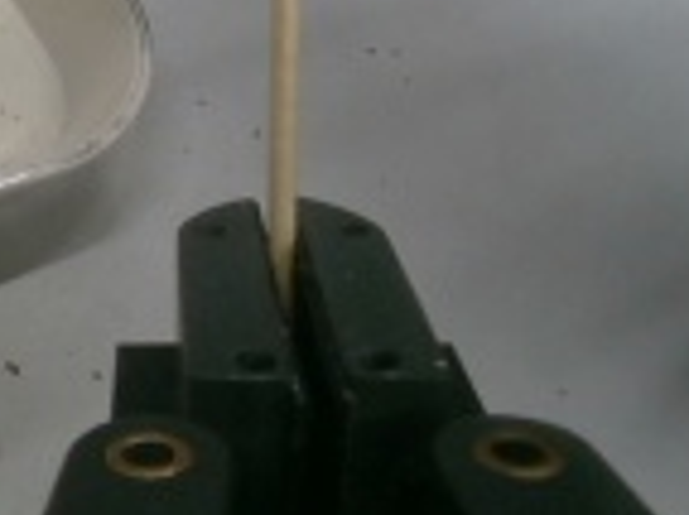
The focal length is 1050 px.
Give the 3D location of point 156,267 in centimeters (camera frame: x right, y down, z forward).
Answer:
(-2.9, 0.1, 15.6)

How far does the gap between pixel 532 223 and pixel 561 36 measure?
64 millimetres

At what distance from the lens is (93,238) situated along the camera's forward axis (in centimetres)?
15.3

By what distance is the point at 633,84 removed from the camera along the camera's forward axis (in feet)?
0.826

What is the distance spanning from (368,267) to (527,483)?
2.6 centimetres

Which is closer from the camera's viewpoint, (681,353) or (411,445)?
(411,445)

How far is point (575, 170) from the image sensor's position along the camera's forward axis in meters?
0.221

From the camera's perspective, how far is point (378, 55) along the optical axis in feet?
0.696

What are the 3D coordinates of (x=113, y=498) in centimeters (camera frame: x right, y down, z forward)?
(-1.5, 1.5, 6.4)

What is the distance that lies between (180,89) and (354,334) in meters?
0.109

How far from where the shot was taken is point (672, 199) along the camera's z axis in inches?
9.12

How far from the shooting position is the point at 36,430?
0.132 meters

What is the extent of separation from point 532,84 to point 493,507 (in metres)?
0.176

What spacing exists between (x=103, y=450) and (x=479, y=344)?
11.8 centimetres

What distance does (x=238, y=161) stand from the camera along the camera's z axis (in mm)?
177

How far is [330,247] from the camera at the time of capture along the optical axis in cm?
9.2

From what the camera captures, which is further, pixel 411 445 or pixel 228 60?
pixel 228 60

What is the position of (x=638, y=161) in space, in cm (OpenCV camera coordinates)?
(6.1, -2.1, 23.4)

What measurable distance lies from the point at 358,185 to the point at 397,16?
5.2cm

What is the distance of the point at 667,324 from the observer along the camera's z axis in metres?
0.208
